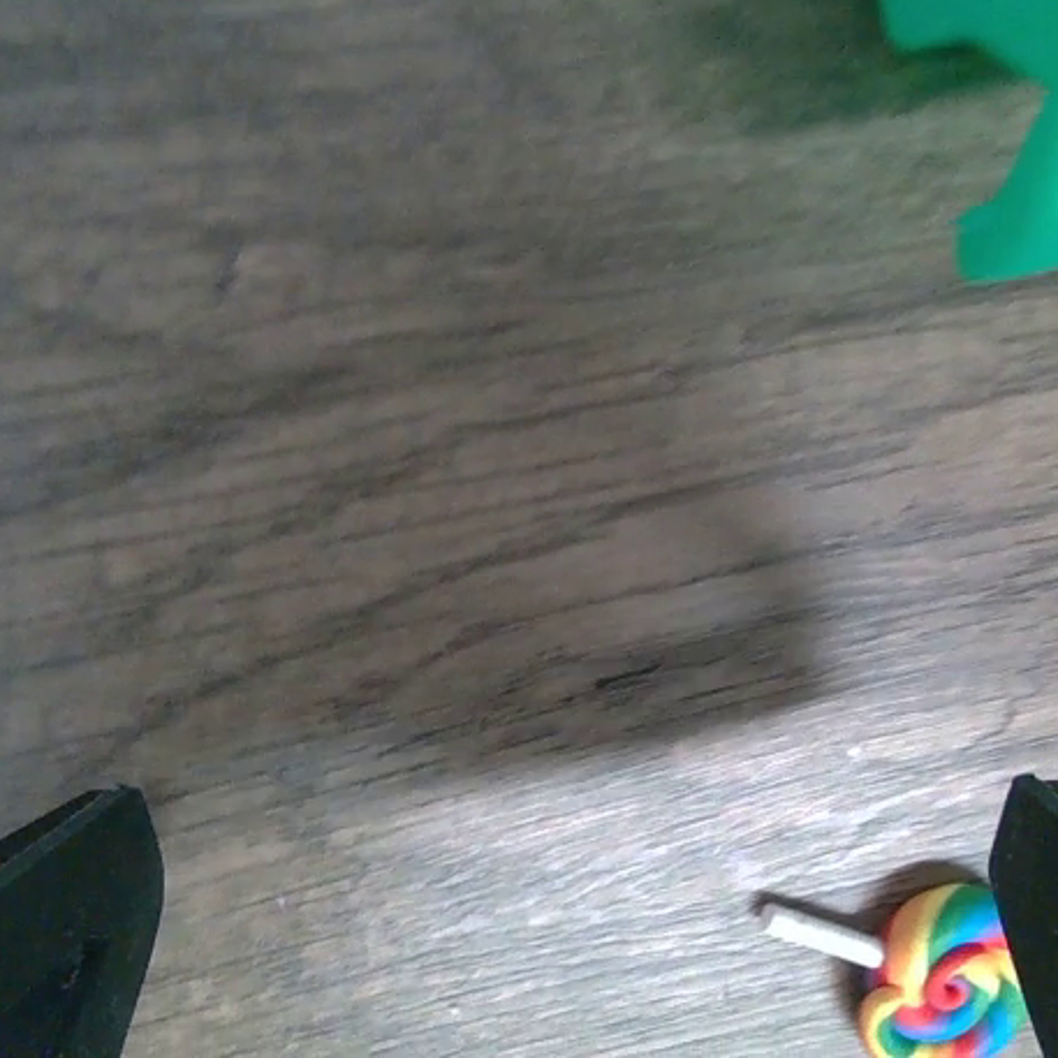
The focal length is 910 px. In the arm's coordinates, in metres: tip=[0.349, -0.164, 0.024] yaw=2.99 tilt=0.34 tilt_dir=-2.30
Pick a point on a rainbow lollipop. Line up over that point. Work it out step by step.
Rainbow lollipop: at (945, 989)
Going straight down, the gripper lands at: (554, 778)
Error right in the image ≈ 0.051 m
Error up in the image ≈ -0.034 m
Image right, in the arm's axes = (cos(yaw), sin(yaw)) = (cos(2.99), sin(2.99)) = (-0.989, 0.151)
Image up, in the arm's axes = (-sin(yaw), cos(yaw)) = (-0.151, -0.989)
Move = error right × image right + error up × image up = 0.051 × (-0.989, 0.151) + (-0.034) × (-0.151, -0.989) = (-0.045, 0.041) m
Goal = tip + move = (0.349, -0.164) + (-0.045, 0.041) = (0.304, -0.123) m
Distance to move = √((-0.045)² + 0.041²) = 0.061 m
Lined up already (within 0.02 m)? 0.061 ≥ 0.02, so no
